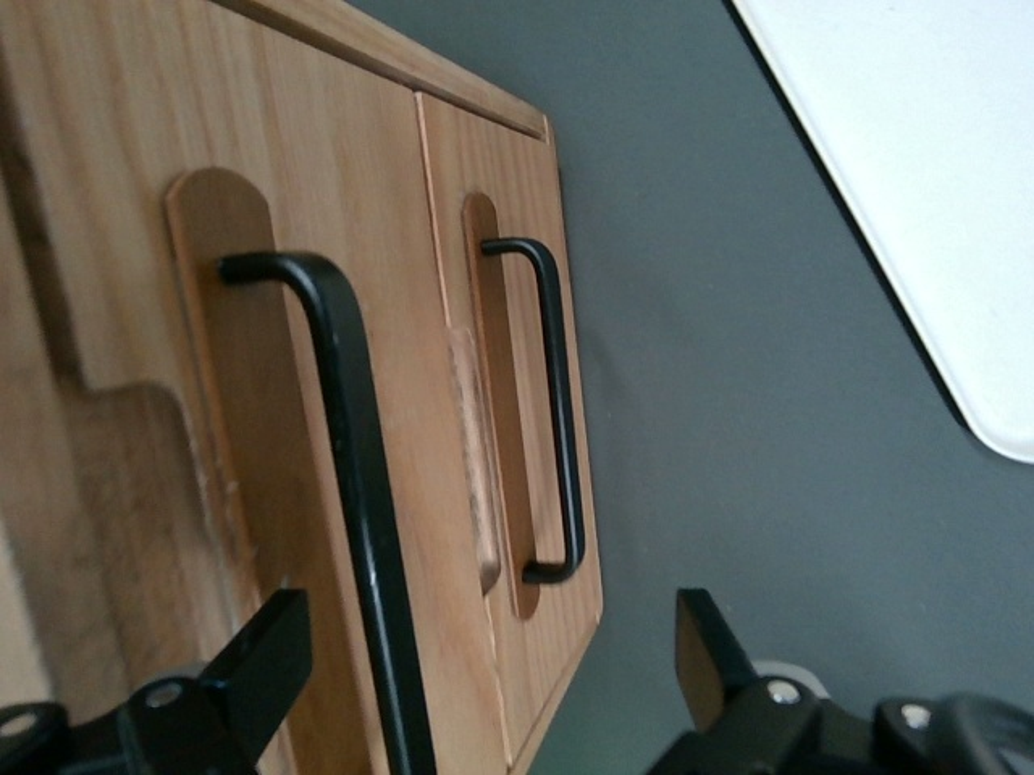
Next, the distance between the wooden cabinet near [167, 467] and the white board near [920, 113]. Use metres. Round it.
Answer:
Approx. 0.37 m
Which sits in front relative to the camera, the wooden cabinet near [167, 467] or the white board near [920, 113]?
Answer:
The wooden cabinet
